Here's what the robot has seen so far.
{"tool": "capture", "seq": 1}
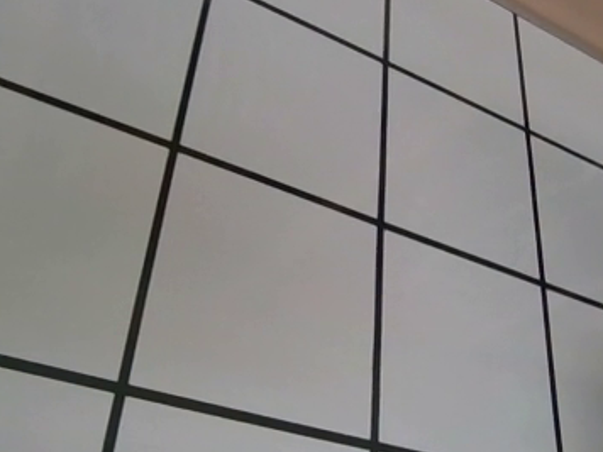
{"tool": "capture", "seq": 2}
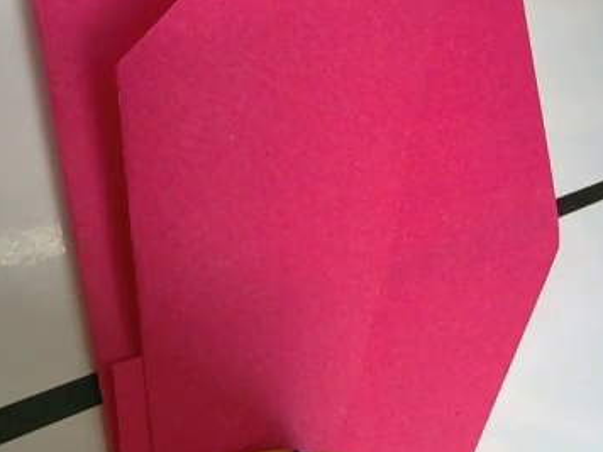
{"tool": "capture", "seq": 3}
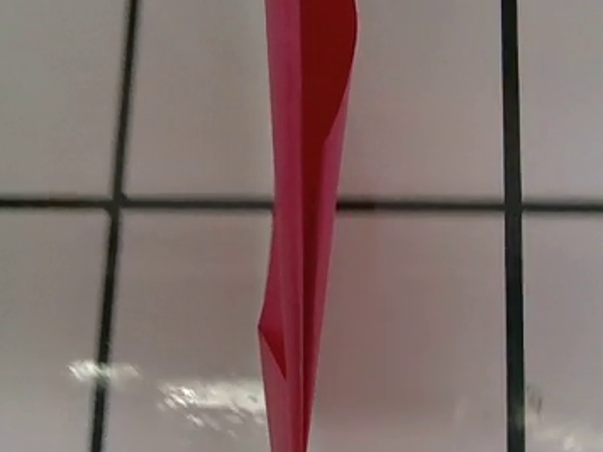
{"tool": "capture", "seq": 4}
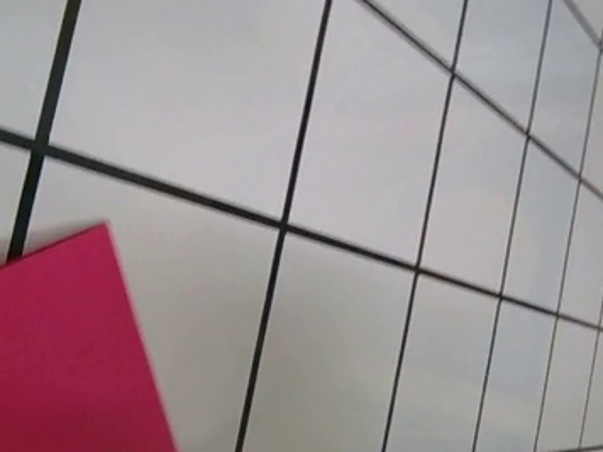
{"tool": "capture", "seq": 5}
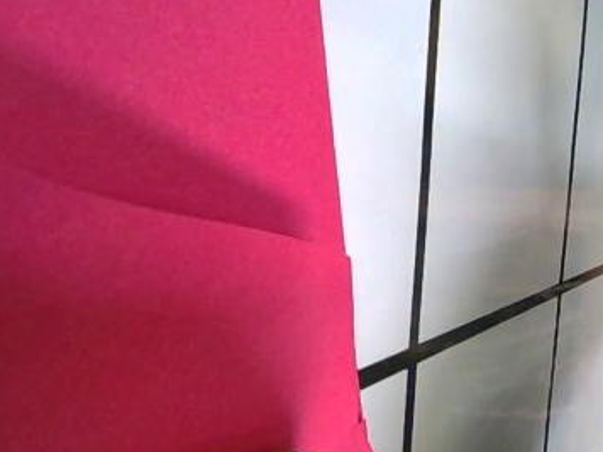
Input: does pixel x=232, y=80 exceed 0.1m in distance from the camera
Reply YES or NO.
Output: NO
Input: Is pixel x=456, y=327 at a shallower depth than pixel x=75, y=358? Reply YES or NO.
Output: NO
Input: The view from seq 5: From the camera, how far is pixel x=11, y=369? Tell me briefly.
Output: Estimated at 0.060m.
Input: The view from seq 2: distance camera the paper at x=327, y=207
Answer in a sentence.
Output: The paper at x=327, y=207 sits about 0.099m away.
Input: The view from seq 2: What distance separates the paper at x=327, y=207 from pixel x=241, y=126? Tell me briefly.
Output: Estimated: 0.018m.
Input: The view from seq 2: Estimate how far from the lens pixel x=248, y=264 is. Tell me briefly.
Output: 0.090m from the camera.
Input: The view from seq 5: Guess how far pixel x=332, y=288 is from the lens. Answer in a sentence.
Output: It's 0.100m away.
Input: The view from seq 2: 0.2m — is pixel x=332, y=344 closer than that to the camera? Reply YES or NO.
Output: YES
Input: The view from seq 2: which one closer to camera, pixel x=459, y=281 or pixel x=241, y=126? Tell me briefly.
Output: pixel x=241, y=126
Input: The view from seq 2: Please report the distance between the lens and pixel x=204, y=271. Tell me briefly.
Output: Close to 0.087m.
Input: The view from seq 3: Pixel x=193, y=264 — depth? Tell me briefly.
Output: Depth: 0.168m.
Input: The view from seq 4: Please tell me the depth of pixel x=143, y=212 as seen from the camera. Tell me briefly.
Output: 0.203m or so.
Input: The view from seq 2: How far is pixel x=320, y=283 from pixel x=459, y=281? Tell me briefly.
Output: Roughly 0.033m.
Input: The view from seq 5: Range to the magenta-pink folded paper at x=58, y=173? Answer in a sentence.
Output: The camera is 0.063m from the magenta-pink folded paper at x=58, y=173.
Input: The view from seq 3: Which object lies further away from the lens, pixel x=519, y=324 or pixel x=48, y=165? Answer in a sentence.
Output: My answer is pixel x=48, y=165.
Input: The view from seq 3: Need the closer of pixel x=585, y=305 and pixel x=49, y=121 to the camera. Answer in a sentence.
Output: That's pixel x=585, y=305.
